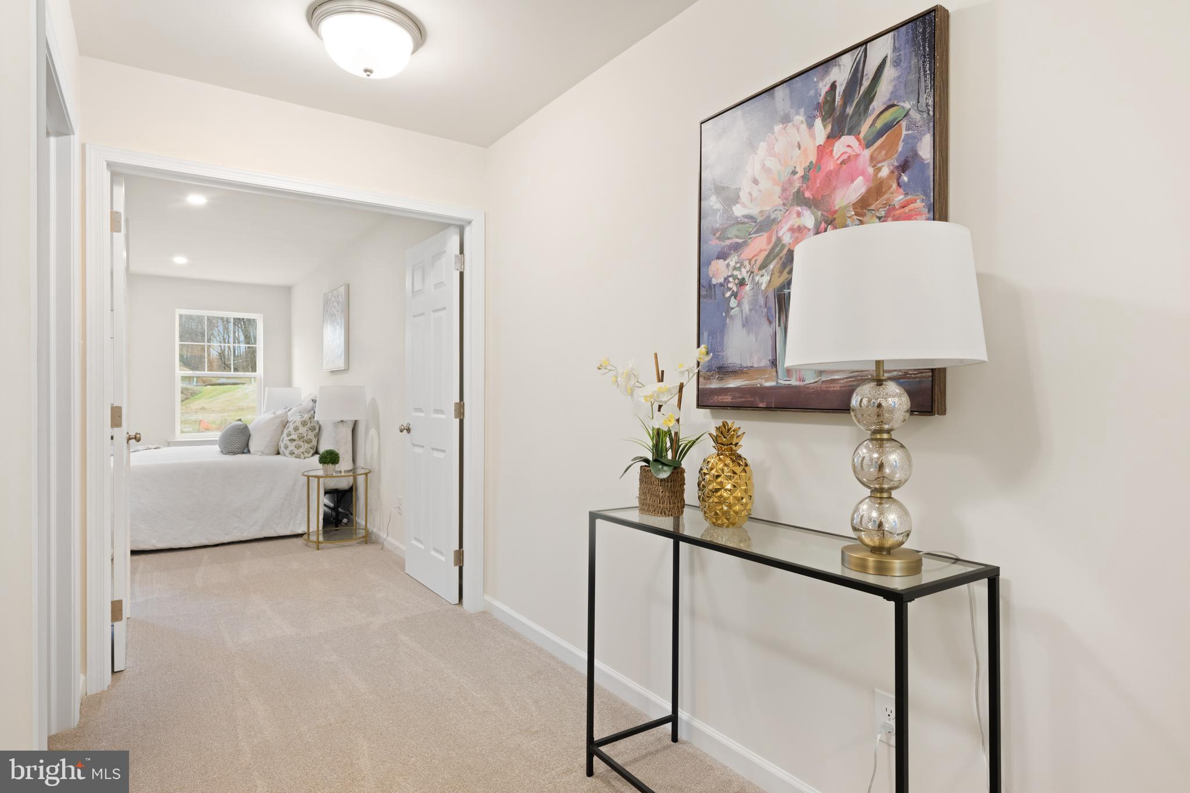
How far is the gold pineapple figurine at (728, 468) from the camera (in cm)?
169.1
